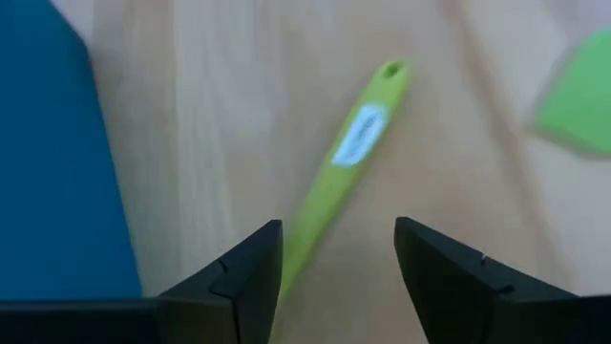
Which of these is closer to the viewer: pixel x=312, y=329 or pixel x=136, y=201?
Pixel x=312, y=329

What's the range from the camera to pixel x=195, y=205 (centimeters)? Roughly is fine. Spell it out.
Thirteen centimetres

Give the depth of pixel x=71, y=81 relative to the camera. Answer in centimeters. Roughly is fine. Spell it out.
Fourteen centimetres

Length of the straight line joining pixel x=170, y=124 and pixel x=169, y=178 (centimeters)? Roughly is fine. Spell it out.
Three centimetres

Say which is nearer to the lens: pixel x=549, y=239 or pixel x=169, y=178.
Pixel x=549, y=239

From where this photo was taken, how far away is pixel x=170, y=124 (centimeters)? Roughly is fine. Spell it out.
Fifteen centimetres

How much is the distance from pixel x=195, y=205 to pixel x=312, y=329 (centimeters)? Roughly is fine. Spell it out.
Seven centimetres

